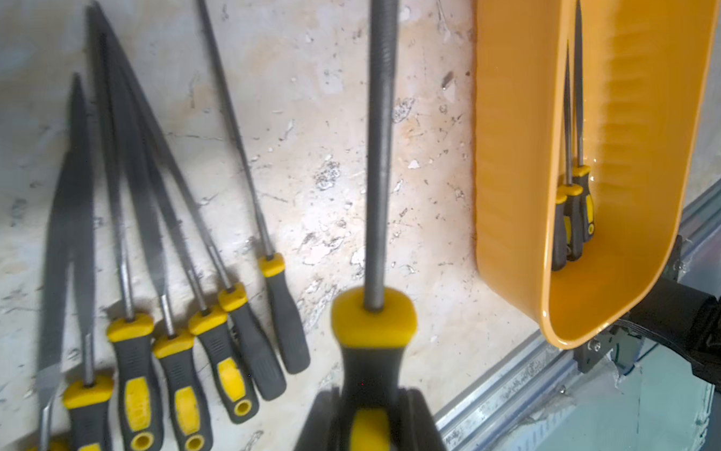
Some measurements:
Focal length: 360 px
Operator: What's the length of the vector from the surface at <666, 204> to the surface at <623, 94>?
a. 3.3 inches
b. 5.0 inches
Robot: a
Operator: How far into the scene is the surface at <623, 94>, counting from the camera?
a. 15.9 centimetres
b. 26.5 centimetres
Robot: b
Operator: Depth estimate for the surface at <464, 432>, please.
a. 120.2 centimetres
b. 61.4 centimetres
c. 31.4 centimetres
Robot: c
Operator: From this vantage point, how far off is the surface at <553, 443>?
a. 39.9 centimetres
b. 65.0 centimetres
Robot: a
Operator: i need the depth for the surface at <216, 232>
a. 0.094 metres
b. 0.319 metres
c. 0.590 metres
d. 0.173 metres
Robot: d
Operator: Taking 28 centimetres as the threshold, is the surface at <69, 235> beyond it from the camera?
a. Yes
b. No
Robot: b
